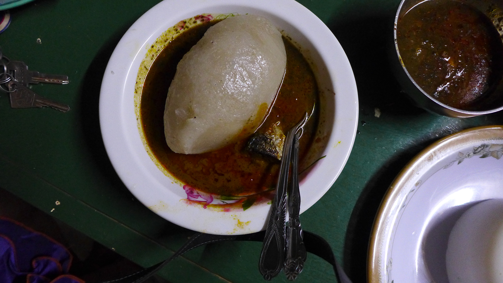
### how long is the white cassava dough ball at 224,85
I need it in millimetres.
Probably 128 mm.

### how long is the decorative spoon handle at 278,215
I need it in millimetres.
Probably 129 mm.

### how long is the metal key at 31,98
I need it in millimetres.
Probably 56 mm.

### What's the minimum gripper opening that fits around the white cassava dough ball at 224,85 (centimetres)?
Something like 7.9 cm.

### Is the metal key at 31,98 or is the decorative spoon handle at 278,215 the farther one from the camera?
That would be the metal key.

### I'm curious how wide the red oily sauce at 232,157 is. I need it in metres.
Best guess: 0.151 m.

